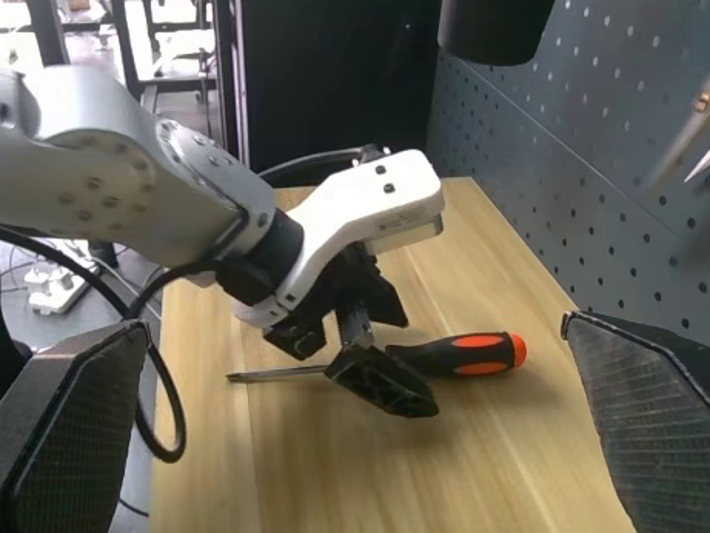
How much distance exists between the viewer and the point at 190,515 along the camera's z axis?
0.283 m

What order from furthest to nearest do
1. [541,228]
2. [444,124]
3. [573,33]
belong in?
[444,124] → [541,228] → [573,33]

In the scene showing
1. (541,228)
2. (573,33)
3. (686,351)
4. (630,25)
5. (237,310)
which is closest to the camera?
(686,351)

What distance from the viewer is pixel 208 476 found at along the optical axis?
30.2 centimetres

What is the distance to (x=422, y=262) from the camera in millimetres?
472

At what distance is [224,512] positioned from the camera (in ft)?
0.939

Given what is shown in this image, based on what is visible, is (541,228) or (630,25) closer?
(630,25)

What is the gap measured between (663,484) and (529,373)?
30.6 centimetres

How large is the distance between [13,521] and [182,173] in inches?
8.20

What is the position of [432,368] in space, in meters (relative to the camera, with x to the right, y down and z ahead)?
(0.044, 0.060, 0.360)

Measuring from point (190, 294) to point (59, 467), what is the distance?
364 mm

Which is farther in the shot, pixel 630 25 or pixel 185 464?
pixel 630 25

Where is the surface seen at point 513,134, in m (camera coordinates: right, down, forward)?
(0.127, -0.106, 0.509)

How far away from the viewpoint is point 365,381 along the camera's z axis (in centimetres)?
31.0

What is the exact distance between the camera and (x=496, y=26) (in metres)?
0.359

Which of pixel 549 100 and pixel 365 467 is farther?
pixel 549 100

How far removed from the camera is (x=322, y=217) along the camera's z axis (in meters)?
0.288

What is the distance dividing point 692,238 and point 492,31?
6.14 inches

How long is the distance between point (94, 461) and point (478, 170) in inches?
21.39

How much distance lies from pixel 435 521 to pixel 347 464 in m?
0.052

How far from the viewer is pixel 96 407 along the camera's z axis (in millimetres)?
78

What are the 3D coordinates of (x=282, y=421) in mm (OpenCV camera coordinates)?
(-41, 87, 335)

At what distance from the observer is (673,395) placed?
0.079 metres
